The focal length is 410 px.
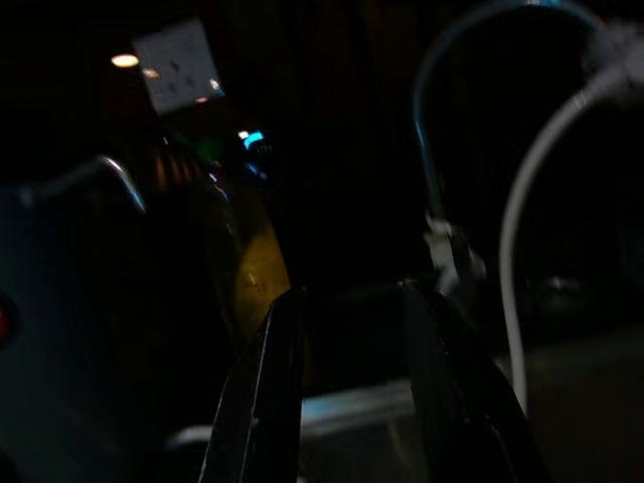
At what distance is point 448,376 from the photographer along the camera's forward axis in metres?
0.072

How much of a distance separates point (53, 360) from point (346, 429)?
0.792 feet

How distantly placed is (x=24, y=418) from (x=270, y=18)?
417mm

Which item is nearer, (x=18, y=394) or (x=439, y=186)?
(x=18, y=394)

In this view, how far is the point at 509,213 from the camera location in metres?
0.324

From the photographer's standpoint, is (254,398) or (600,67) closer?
(254,398)

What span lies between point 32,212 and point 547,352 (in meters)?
0.427

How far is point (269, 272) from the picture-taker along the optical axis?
0.414 meters

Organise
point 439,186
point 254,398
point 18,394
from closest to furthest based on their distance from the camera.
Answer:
point 254,398 → point 18,394 → point 439,186

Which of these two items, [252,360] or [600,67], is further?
[600,67]

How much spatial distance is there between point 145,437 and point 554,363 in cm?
35.1

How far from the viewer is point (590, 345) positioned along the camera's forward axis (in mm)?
357

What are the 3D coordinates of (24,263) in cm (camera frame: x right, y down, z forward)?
(-20.0, 2.1, 27.1)

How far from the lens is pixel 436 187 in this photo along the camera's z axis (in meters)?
0.393

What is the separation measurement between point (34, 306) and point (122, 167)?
0.411ft

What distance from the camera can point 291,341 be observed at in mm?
80

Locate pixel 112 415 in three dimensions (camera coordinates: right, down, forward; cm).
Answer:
(-15.6, 13.7, 29.9)

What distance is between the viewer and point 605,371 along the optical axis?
1.117ft

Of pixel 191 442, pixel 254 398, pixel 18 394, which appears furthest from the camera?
pixel 191 442

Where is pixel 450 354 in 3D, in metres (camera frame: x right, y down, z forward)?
(0.024, 0.023, 0.075)

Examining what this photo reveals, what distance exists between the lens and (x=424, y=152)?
15.34 inches

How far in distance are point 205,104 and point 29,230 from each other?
233mm

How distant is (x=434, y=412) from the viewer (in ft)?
0.248
